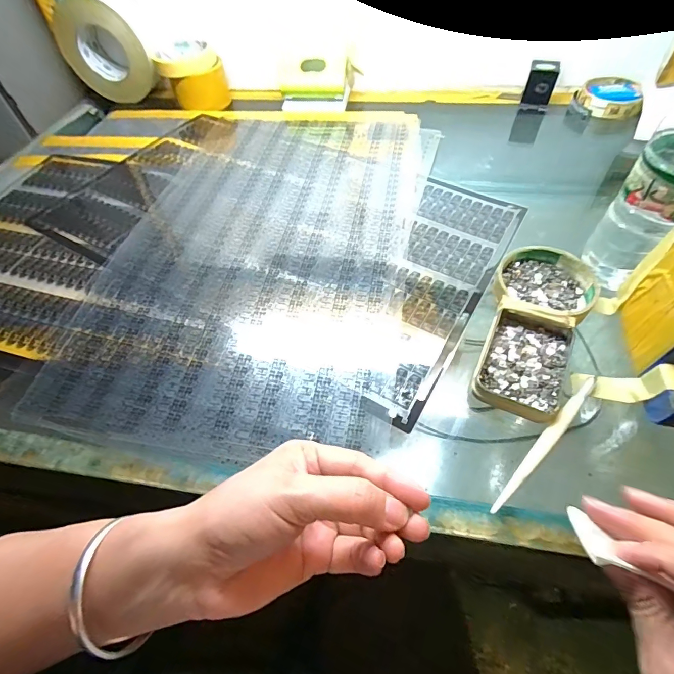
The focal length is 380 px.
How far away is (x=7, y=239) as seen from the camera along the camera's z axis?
1.472 ft

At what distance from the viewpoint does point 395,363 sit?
0.31 meters

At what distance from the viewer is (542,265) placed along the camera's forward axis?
1.182 feet

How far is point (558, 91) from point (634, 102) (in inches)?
4.58

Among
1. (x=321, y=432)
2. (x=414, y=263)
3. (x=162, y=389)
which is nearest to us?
(x=321, y=432)

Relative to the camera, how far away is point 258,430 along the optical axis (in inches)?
11.37

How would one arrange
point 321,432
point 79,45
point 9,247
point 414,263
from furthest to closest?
point 79,45 → point 9,247 → point 414,263 → point 321,432

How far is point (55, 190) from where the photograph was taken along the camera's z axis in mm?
490

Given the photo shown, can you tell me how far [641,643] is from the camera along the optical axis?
0.18 metres

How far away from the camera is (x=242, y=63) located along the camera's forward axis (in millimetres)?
662

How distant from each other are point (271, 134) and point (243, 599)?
0.56 meters

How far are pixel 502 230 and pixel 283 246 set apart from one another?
234 millimetres

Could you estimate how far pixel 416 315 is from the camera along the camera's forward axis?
333mm

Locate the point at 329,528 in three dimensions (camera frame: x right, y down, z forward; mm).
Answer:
(-4, 107, 211)

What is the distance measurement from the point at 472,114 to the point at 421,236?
353 mm

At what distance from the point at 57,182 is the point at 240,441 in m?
0.46

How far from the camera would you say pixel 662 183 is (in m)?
0.27

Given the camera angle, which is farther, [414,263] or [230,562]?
[414,263]

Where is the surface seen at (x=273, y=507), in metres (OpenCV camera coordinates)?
(-0.029, 0.077, 0.170)

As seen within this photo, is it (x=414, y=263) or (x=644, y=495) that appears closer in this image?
(x=644, y=495)

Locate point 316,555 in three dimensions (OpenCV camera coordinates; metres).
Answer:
(-0.011, 0.118, 0.204)

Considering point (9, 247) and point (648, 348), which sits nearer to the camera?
point (648, 348)

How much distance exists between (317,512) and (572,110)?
2.204ft
